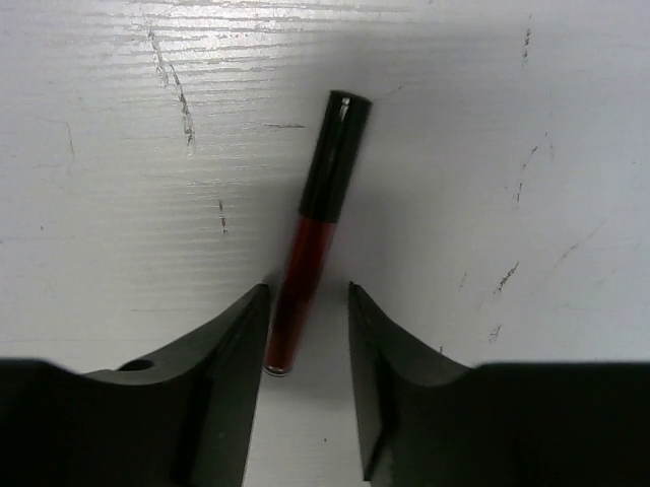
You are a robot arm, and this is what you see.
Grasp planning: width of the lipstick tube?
12 millimeters
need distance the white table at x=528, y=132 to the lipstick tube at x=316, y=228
76 millimeters
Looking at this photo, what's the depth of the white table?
128 millimeters
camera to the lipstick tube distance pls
132 millimeters
